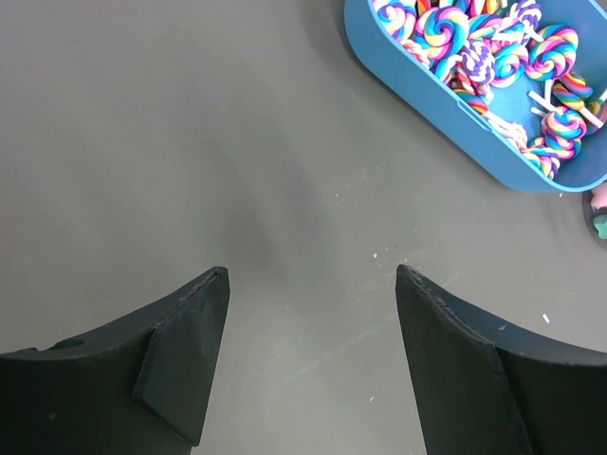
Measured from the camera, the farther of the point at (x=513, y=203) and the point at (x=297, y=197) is the point at (x=513, y=203).
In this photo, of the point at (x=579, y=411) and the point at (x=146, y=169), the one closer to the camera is the point at (x=579, y=411).
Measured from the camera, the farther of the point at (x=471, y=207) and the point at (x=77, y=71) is the point at (x=471, y=207).
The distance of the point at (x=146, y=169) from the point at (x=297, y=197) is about 8 centimeters.
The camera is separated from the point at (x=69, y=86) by 19 centimeters.
